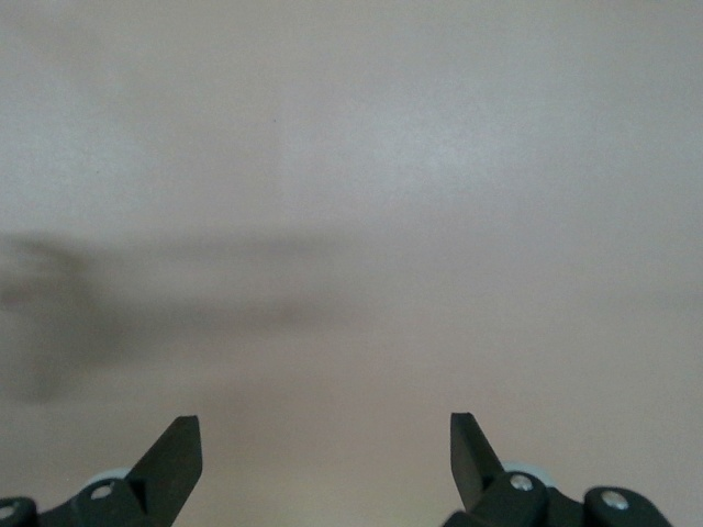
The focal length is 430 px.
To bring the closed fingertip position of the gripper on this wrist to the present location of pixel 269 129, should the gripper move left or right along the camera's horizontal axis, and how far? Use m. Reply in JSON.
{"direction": "left", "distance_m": 0.099}

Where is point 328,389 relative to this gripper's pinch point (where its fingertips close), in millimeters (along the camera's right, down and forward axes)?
(-26, 120, 452)

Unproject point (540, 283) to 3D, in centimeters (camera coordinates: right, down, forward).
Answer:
(25.9, 2.6, 58.8)

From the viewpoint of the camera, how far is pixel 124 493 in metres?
0.103

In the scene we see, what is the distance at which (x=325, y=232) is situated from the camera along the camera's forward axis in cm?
57.7

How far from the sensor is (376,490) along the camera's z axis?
25.28 inches

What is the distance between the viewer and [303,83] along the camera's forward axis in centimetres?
54.1

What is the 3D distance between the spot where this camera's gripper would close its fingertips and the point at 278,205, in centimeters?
43.9

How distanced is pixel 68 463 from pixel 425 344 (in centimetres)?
55.5

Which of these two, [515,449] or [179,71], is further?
[515,449]

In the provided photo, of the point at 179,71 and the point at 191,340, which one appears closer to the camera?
the point at 179,71

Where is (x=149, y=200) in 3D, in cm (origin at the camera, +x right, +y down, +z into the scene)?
(-27.5, -8.7, 56.9)

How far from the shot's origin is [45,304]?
0.595m

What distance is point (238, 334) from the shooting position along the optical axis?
603mm

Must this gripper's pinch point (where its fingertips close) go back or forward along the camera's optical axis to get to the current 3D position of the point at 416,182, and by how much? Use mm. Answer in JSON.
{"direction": "forward", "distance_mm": 400}

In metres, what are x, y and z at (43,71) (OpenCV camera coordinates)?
(-0.396, -0.247, 0.537)

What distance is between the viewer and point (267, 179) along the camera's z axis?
0.564 meters

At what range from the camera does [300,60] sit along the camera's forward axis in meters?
0.535

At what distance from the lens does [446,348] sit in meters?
0.606

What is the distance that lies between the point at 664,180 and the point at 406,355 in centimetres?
41.6

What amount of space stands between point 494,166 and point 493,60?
0.429ft

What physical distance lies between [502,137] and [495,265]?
0.169 meters

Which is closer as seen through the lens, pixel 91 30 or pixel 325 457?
pixel 91 30

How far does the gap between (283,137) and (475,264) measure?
1.007 feet

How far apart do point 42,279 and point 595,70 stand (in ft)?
2.598
